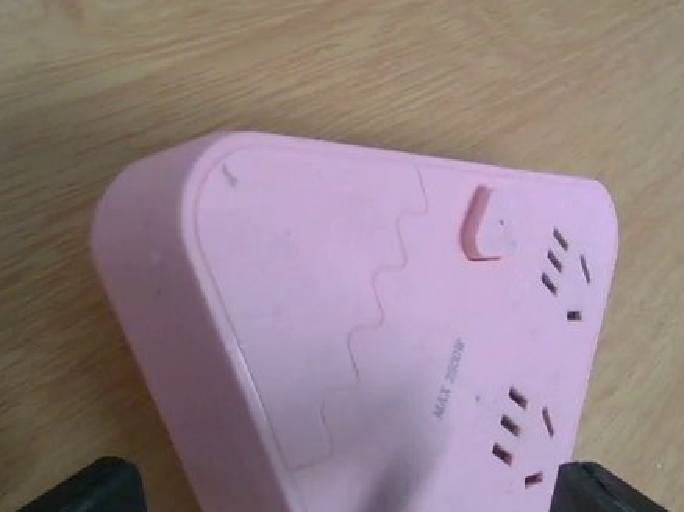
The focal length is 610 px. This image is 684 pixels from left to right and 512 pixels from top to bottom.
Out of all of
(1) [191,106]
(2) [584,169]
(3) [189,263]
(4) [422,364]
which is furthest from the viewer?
(2) [584,169]

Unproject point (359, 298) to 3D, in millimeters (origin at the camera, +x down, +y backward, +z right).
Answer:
(7, -100, 3)

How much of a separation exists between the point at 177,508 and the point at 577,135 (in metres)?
0.179

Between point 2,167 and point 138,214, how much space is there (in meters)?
0.047

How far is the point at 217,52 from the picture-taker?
0.146 m

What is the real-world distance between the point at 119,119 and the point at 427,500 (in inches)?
3.86

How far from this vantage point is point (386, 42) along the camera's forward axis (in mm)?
176

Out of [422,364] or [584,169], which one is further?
[584,169]

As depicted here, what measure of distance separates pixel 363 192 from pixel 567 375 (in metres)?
0.077

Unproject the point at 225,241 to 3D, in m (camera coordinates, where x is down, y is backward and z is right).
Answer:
(-0.002, -0.084, -0.016)

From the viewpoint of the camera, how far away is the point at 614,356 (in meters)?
0.209

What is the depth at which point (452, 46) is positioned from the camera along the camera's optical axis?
0.191 meters

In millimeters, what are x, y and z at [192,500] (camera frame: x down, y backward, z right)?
(50, -124, -31)

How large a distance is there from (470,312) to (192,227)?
6.2 cm

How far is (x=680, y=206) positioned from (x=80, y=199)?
229 mm

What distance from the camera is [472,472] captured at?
4.62 inches

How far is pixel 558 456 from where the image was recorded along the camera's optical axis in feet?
0.460

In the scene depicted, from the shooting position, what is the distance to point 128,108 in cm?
13.1

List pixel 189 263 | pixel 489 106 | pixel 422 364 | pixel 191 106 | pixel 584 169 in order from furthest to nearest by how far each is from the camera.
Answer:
pixel 584 169 > pixel 489 106 > pixel 191 106 > pixel 422 364 > pixel 189 263

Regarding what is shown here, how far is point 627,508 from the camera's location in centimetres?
7.3

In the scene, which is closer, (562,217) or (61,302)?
(61,302)

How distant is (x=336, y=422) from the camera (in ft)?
0.313

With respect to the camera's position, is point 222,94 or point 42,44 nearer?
point 42,44
